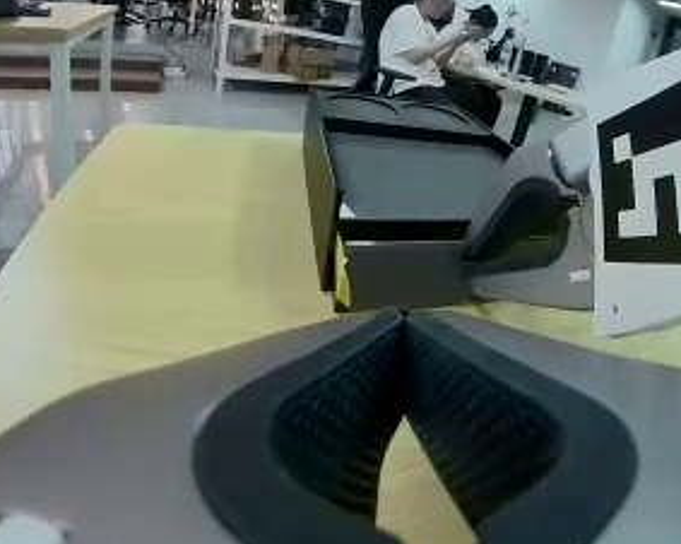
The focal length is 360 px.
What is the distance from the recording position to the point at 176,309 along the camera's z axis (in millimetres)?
415

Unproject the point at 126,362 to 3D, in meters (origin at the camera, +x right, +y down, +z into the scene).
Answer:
(-0.207, 0.098, 0.357)

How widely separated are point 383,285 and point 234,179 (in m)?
0.365

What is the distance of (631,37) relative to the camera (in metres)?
5.633

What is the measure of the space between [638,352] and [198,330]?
0.543 metres

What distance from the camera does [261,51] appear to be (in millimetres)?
4861

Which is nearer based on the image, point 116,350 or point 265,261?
point 116,350

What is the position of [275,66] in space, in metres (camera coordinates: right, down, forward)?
(-1.094, -3.031, 4.916)

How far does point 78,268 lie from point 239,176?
1.016 ft

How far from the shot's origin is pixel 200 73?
17.198ft

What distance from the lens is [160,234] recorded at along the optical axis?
19.51 inches

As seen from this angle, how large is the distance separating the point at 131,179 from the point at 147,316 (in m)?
0.299

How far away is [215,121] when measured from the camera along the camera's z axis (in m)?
4.036

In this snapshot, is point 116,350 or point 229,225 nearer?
point 116,350

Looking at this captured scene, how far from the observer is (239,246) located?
1.673 feet

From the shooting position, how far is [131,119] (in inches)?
146.63

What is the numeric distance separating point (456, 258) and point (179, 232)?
0.371m

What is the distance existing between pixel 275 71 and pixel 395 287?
18.230ft

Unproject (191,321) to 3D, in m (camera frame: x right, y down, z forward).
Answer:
(-0.161, 0.059, 0.409)

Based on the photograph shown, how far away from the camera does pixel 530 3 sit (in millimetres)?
6113
